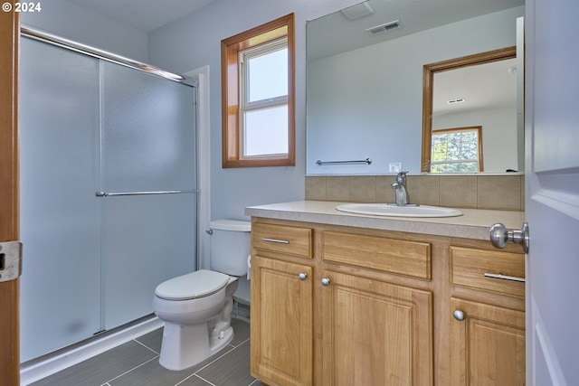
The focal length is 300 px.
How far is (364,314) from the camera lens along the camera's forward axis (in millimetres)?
1144

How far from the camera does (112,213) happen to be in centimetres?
201

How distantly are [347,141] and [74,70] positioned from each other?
5.61 ft

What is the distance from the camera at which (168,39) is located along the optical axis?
8.91 feet

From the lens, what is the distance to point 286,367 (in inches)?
53.8

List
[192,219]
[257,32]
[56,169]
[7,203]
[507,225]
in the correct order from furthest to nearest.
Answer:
1. [192,219]
2. [257,32]
3. [56,169]
4. [507,225]
5. [7,203]

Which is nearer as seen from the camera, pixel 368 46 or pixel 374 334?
pixel 374 334

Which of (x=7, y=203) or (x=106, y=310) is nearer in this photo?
(x=7, y=203)

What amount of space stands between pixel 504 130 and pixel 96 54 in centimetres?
235

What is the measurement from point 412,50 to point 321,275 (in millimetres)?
1268

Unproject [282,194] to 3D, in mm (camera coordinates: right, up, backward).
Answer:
(-47, -12, -2055)

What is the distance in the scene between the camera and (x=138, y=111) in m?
2.14

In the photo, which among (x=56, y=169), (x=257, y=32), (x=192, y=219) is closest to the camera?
(x=56, y=169)

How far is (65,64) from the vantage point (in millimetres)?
1766

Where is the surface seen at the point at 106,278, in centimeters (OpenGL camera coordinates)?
(-121, -57, -196)

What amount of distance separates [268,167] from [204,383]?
1.34 metres

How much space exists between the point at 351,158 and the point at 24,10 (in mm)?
2433

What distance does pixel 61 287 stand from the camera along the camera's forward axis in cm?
175

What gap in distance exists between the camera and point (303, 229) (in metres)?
1.31

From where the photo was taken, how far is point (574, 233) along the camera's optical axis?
0.87 feet

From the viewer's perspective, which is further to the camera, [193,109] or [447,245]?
[193,109]

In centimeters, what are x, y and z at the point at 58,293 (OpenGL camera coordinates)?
(-135, -59, -174)

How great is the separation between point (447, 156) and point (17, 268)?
162 cm
